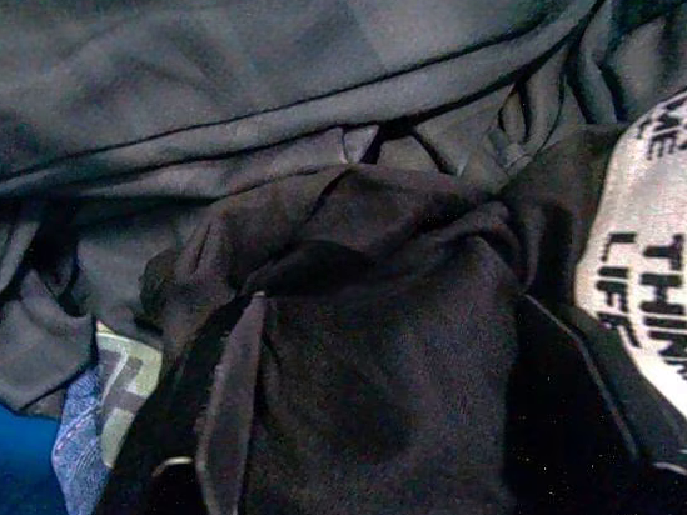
In this photo, of pixel (269, 476) and pixel (414, 6), the more distant one is pixel (414, 6).
The waistband located at (675, 270) is at a depth of 94 mm.
Looking through the camera, pixel (416, 349) is about 97 mm away.
Seen from the camera, pixel (101, 99) lies at a depth of 111 mm.
The actual distance between the waistband located at (675, 270) and pixel (454, 336) is close to 42 mm.
